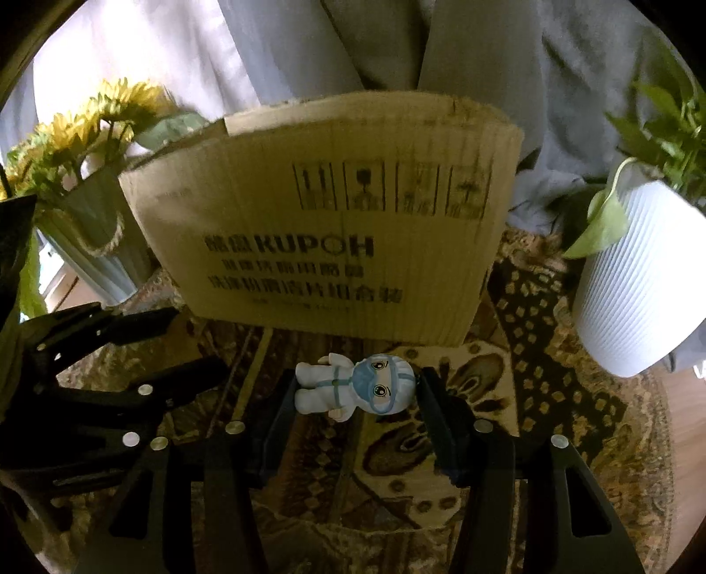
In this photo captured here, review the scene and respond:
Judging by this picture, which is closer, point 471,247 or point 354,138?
point 354,138

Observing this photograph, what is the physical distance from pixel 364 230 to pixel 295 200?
1.38 inches

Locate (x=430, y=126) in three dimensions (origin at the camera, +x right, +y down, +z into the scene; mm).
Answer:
(27, -64, 81)

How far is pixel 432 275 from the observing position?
138 mm

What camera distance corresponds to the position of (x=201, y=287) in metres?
0.184

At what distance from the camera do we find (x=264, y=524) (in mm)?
111

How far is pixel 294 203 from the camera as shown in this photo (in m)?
0.118

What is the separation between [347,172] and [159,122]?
272 millimetres

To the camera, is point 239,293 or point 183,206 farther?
point 239,293

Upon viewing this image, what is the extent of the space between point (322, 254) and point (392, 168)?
0.059 m

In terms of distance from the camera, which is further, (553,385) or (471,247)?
(553,385)

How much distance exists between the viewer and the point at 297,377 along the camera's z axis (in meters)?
0.110

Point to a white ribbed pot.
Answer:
(640,283)

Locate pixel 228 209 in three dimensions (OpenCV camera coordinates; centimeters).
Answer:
(-6.7, -4.9, 12.5)

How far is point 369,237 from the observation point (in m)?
0.126

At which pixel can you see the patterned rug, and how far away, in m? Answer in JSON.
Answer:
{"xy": [552, 375], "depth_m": 0.160}

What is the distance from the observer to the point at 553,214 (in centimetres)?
24.8

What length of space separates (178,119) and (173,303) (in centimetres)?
20.7

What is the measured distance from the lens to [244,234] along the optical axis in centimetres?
13.7
